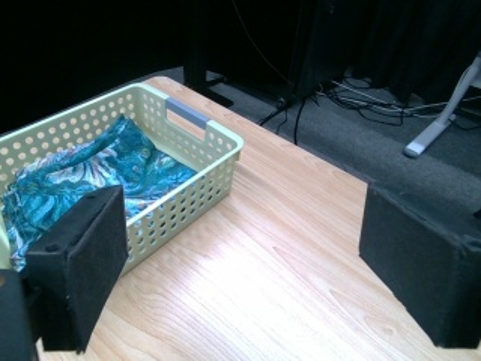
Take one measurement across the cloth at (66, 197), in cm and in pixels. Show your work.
Actual size ≈ 21.3 cm
Edge pixels: (7, 228), (157, 150)
Size in the image = √((157 − 7)² + (228 − 150)²) = 169 px
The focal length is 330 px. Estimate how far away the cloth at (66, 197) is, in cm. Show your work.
Depth = focal length × actual size / size in the image = 330 × 21.3 / 169 = 41.6 cm
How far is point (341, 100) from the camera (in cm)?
189.1
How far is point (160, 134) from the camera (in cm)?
49.7
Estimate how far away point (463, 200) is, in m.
1.350
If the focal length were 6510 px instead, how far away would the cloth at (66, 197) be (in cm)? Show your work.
Depth = focal length × actual size / size in the image = 6510 × 21.3 / 169 = 820.5 cm
